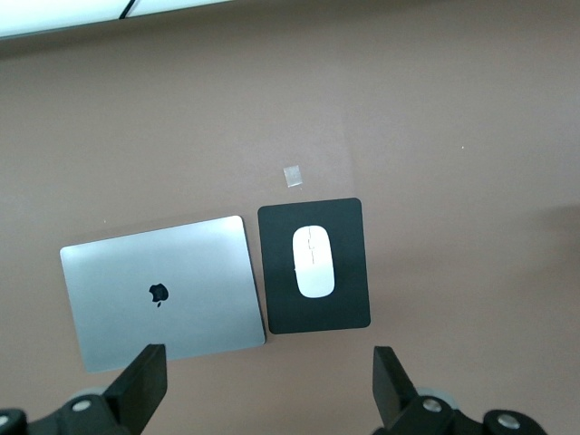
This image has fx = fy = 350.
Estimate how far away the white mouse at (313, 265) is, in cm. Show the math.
Physical size ≈ 11.1 cm
Endpoints: (309, 226), (317, 297)
Size in pixels = sqrt((317 - 309)^2 + (297 - 226)^2) = 71 px
Distance from the camera = focal length * physical size / size in pixels = 350 * 11.1 / 71 = 54.7 cm
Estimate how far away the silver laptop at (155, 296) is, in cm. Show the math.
Physical size ≈ 30.1 cm
Endpoints: (72, 312), (252, 279)
Size in pixels = sqrt((252 - 72)^2 + (312 - 279)^2) = 183 px
Distance from the camera = focal length * physical size / size in pixels = 350 * 30.1 / 183 = 57.6 cm
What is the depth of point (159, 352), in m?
0.146
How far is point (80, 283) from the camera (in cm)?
56.4
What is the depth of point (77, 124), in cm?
56.2
